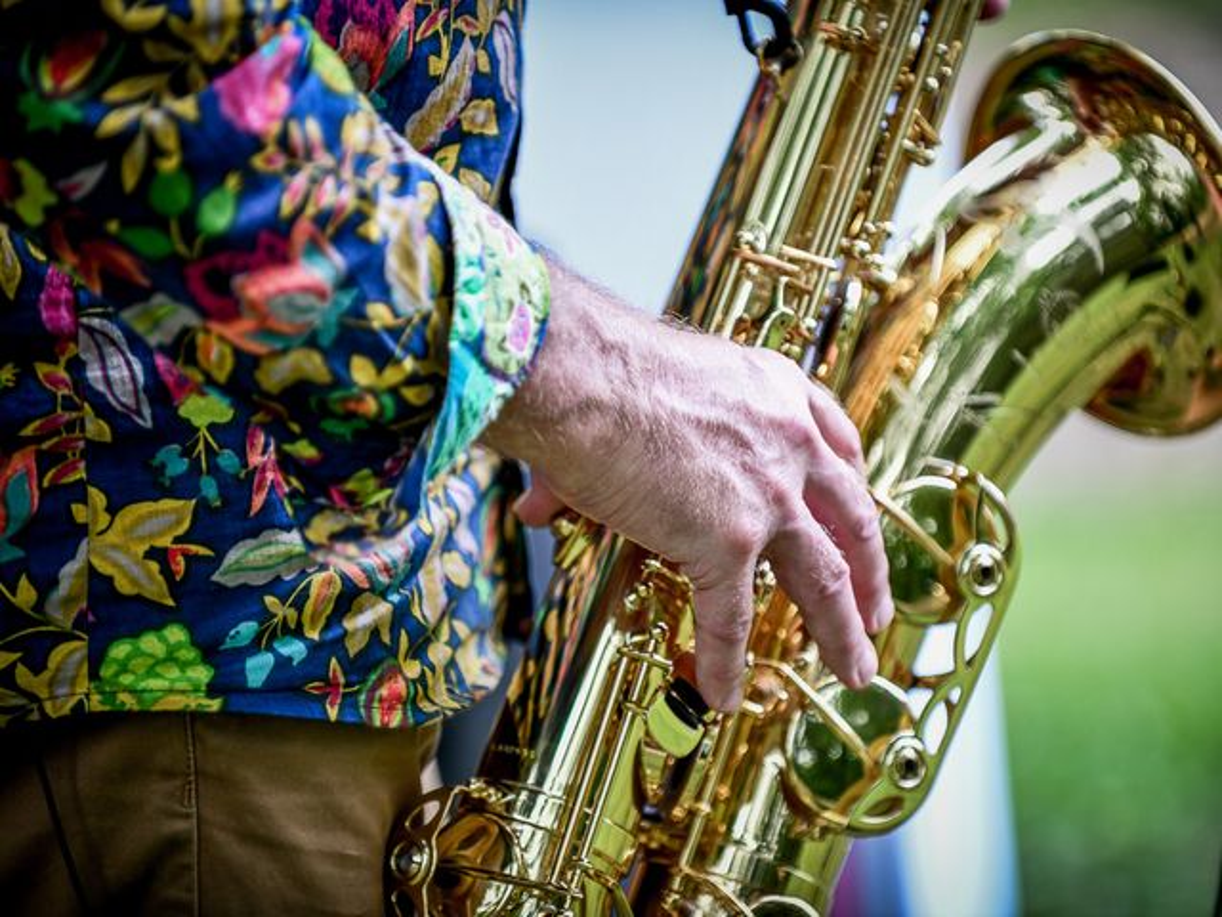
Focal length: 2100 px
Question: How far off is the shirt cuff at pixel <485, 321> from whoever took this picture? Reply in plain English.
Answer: 906mm or so.

